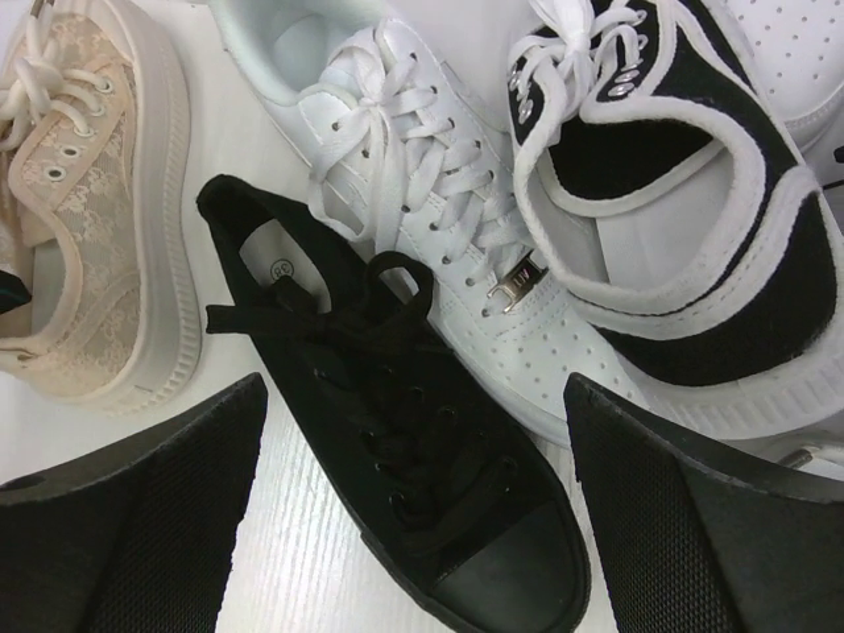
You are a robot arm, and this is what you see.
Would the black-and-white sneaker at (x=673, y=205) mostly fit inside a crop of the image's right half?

yes

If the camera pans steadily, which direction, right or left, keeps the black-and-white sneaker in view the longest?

right

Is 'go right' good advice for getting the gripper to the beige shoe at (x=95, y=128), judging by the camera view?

no

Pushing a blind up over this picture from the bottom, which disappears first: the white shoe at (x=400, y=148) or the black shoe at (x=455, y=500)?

the black shoe

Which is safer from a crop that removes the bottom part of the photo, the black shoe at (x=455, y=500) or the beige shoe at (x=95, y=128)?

the beige shoe

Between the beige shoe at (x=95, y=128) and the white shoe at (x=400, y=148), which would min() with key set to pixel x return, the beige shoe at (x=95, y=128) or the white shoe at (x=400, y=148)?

the beige shoe

